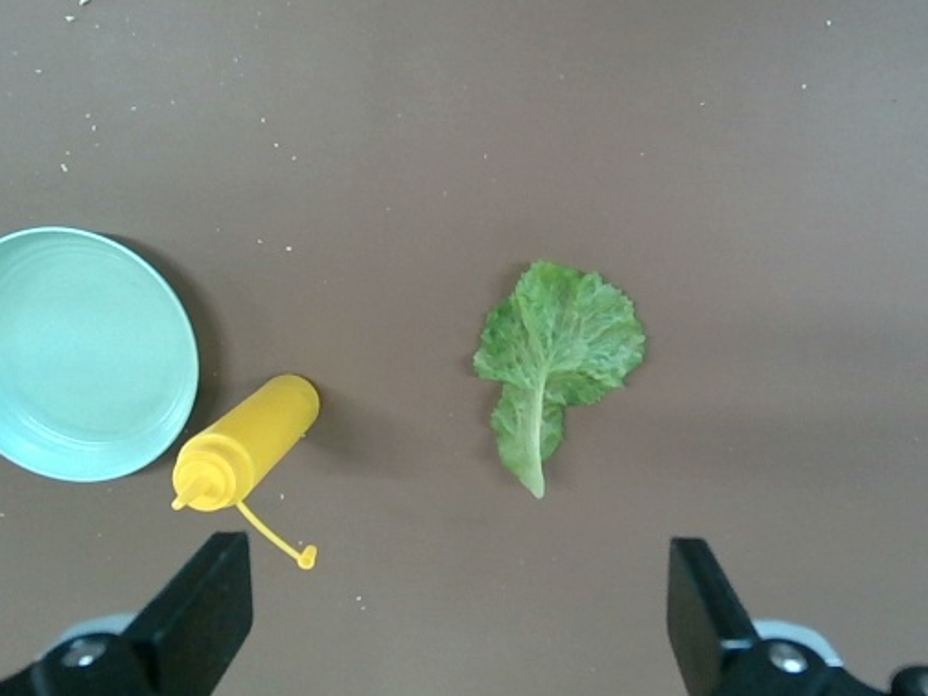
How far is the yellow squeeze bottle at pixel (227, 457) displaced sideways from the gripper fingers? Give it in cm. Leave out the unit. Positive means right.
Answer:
-15.2
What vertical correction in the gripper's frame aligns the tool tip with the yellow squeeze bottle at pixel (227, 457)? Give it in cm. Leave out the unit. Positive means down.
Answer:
6.3
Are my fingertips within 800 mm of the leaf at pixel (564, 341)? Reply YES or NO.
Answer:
YES.
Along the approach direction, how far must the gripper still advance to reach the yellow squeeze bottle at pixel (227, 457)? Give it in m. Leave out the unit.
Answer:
0.243
